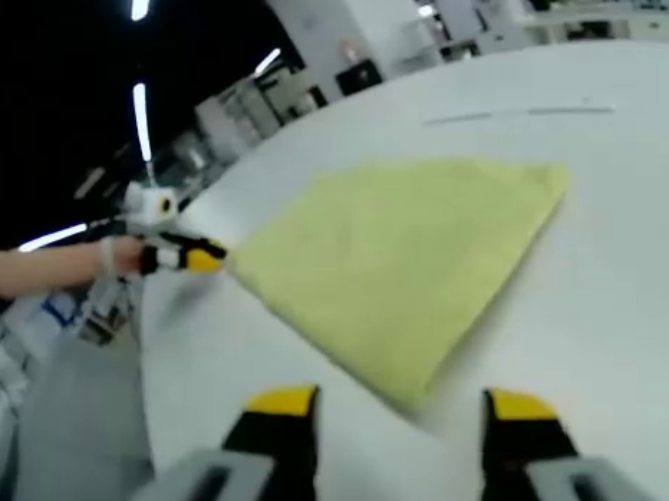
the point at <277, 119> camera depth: 6.37 meters
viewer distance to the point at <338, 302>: 0.22 meters
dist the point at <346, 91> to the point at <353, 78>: 0.18 meters
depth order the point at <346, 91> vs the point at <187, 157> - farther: the point at <187, 157>
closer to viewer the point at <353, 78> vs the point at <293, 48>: the point at <353, 78>
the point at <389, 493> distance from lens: 0.10 meters
